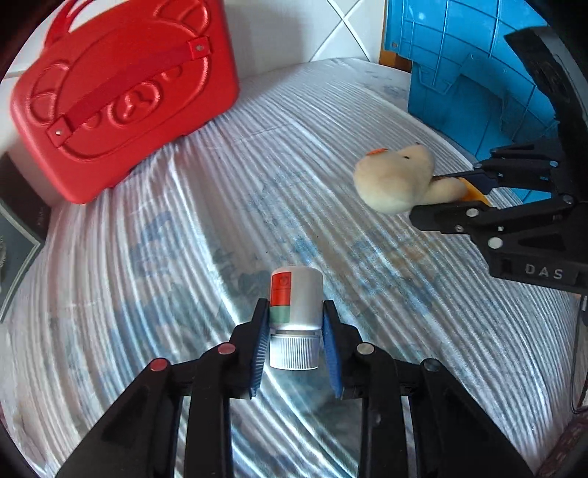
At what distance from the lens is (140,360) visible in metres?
0.130

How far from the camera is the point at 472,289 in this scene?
0.146m

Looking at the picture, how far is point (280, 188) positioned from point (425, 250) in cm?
14.1

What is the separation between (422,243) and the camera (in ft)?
0.555

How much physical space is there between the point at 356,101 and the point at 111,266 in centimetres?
40.3

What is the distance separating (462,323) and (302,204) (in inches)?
6.71

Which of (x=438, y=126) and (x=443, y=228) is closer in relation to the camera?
(x=443, y=228)

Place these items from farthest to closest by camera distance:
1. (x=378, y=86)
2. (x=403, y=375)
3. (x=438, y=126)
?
1. (x=378, y=86)
2. (x=438, y=126)
3. (x=403, y=375)

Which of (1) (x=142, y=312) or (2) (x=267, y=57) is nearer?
(1) (x=142, y=312)

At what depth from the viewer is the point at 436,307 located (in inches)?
5.63

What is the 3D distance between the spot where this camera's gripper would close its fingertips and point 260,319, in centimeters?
3.6

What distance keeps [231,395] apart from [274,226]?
138 mm

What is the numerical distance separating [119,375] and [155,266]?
0.338 feet

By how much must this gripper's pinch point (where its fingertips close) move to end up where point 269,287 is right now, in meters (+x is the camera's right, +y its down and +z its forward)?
(-0.017, -0.007, 0.028)

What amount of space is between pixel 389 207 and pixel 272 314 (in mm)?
83

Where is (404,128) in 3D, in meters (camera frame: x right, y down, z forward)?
(0.158, -0.171, 0.257)

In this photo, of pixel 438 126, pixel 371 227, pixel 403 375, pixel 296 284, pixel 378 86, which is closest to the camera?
pixel 403 375

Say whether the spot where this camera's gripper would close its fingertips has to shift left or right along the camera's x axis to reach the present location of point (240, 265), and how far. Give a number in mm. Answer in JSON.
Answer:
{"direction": "left", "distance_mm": 40}

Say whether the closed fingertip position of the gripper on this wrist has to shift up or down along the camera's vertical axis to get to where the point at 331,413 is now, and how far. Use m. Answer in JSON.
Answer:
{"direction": "down", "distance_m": 0.069}

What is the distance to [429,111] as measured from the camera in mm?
244

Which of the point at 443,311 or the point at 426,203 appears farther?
the point at 443,311

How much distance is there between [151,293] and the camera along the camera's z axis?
0.516 feet

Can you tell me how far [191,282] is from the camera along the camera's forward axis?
0.530ft

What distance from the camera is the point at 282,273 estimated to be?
11.2 cm

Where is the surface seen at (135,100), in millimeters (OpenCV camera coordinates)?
(-173, -164, 161)

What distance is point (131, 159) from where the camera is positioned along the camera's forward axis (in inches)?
8.29

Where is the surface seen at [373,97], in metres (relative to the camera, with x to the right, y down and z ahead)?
(0.140, -0.261, 0.308)
